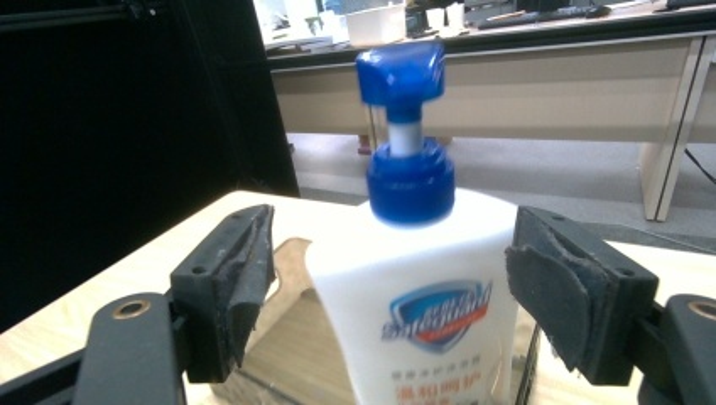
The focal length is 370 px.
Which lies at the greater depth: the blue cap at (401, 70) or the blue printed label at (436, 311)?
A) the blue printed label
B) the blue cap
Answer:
A
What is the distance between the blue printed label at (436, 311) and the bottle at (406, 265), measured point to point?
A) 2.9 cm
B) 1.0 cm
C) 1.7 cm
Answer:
A
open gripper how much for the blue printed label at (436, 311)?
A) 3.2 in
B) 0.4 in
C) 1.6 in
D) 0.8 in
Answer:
C
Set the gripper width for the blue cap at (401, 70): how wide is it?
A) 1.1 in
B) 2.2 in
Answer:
A
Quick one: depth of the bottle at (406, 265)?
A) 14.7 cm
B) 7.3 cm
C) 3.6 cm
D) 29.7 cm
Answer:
A
